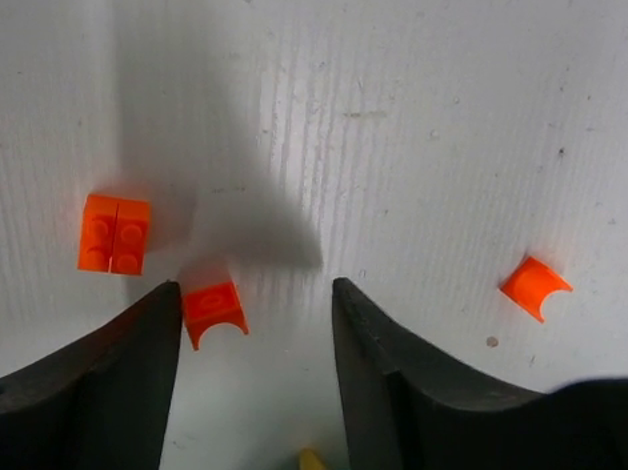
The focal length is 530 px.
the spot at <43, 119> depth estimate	4.8 in
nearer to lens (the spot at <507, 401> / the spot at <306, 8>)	the spot at <507, 401>
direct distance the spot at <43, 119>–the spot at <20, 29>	0.8 in
